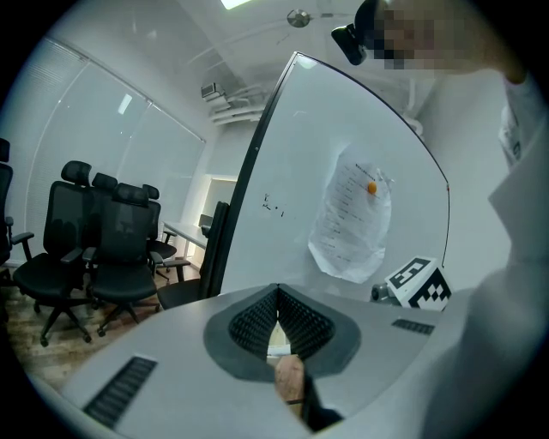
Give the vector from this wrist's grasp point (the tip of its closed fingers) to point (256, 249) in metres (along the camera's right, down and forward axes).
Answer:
(-0.041, 0.001, 0.119)

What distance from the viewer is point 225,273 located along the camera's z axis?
21.9 cm

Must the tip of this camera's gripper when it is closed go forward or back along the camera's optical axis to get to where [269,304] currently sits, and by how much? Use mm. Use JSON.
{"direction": "back", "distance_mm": 20}

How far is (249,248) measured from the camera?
227mm

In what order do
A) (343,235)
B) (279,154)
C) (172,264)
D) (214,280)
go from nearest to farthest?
1. (214,280)
2. (279,154)
3. (343,235)
4. (172,264)

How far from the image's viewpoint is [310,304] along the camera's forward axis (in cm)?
6.9

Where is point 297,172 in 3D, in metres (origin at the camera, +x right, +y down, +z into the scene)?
(0.044, -0.092, 0.240)

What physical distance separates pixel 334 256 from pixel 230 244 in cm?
21.1

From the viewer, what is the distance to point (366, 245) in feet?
0.88

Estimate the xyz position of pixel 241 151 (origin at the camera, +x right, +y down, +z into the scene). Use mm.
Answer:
(-579, -1213, 2082)

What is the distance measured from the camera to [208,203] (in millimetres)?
2273

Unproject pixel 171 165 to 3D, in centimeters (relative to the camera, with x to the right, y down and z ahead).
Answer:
(-162.3, -87.6, 164.6)

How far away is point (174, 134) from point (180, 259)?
2.14 m

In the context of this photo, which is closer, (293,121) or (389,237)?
(293,121)

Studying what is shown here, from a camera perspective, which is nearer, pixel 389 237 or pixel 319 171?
pixel 319 171

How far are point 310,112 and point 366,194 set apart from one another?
235 mm

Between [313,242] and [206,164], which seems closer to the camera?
[313,242]

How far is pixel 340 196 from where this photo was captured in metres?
0.26

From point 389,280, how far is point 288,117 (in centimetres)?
35.4

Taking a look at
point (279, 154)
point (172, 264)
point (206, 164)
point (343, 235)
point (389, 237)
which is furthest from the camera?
point (206, 164)

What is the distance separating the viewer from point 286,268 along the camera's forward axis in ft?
0.78

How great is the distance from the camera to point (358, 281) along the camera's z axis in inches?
9.86

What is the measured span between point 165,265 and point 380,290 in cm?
124.1

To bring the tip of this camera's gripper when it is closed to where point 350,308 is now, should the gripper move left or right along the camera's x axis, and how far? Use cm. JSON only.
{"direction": "right", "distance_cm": 3.3}

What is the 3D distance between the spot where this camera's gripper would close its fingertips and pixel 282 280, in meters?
0.14

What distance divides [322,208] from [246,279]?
200 millimetres

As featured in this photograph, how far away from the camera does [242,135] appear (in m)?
2.12
